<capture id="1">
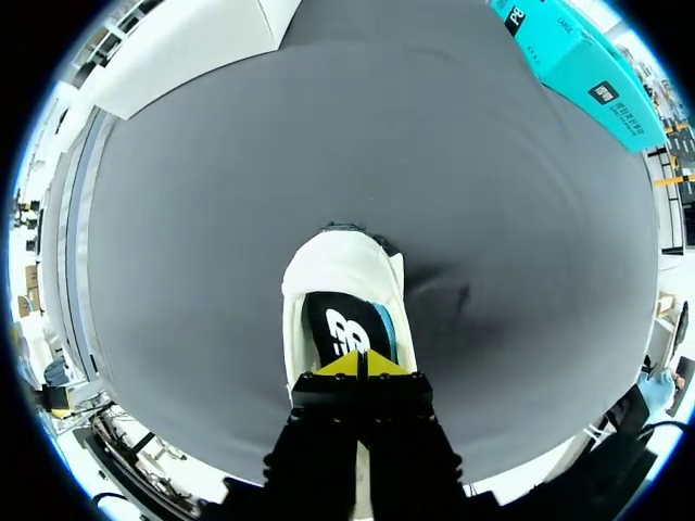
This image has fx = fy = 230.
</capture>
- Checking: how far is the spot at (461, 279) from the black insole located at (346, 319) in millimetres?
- 129 mm
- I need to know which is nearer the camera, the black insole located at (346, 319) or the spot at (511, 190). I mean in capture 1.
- the black insole located at (346, 319)
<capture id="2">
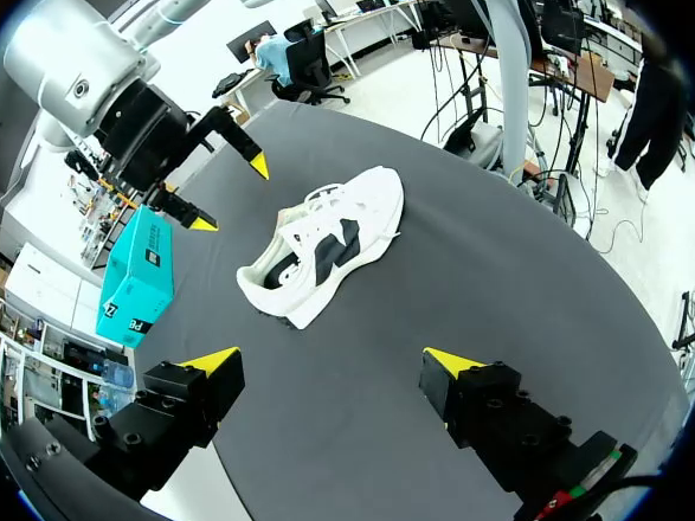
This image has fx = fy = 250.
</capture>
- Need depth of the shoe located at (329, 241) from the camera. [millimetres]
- 327 mm
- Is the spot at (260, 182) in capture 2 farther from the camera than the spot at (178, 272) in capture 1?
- yes
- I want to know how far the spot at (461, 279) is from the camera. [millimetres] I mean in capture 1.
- 204 mm
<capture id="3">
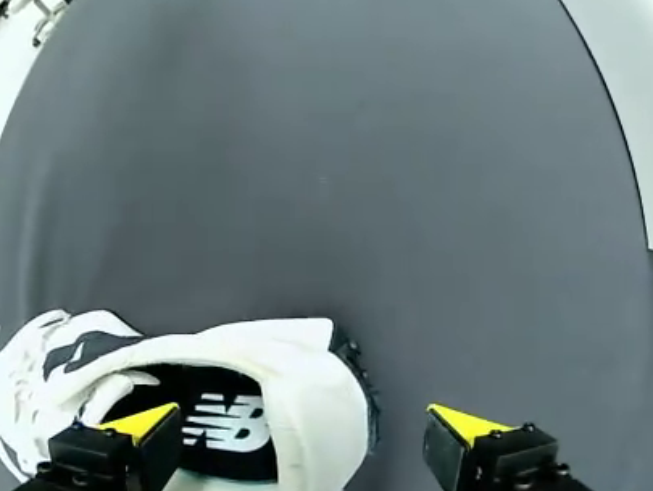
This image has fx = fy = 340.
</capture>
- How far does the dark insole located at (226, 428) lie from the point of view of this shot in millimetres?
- 139 mm
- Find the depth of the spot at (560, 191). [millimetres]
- 211 mm
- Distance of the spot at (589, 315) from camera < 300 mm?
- yes
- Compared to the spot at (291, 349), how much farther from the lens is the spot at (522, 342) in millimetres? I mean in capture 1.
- 80 mm
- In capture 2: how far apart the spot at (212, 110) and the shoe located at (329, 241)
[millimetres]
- 215 mm
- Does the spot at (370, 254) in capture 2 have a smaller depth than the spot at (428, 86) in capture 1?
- no
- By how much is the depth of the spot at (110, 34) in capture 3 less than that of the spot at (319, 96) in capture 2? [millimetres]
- 1998 mm
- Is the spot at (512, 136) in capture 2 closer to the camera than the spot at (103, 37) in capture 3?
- no
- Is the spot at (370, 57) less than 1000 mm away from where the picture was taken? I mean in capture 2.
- no
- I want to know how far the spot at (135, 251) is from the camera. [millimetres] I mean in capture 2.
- 503 mm
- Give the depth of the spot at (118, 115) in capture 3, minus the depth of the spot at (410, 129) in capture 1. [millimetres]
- 40 mm
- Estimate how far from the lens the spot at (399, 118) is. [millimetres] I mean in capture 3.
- 223 mm
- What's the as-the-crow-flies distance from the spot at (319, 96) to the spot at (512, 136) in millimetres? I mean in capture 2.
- 2282 mm
